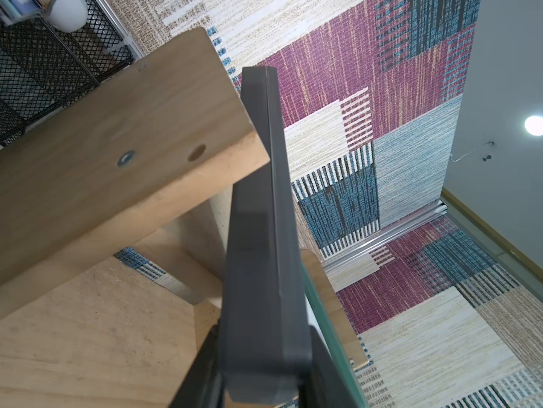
what depth is the spot at (x=165, y=99) at
Use centimeters.
14.2cm
Estimate how far from the lens the spot at (x=61, y=384) is. Use centimeters.
23.4cm
does the camera sit more than 30cm from the spot at (x=146, y=145)
No
Which lies at the greater depth: the spot at (x=411, y=145) or the spot at (x=90, y=229)?
The spot at (x=411, y=145)
Which one is closer up, the spot at (x=517, y=305) or the spot at (x=522, y=164)?
The spot at (x=517, y=305)
Estimate, in the real 3D scene, the distance from the spot at (x=90, y=229) to the spot at (x=61, y=384). Use centimeters.
23.9cm
How distant is the spot at (x=146, y=145) from the spot at (x=517, y=305)? Use centimeters.
91.2cm
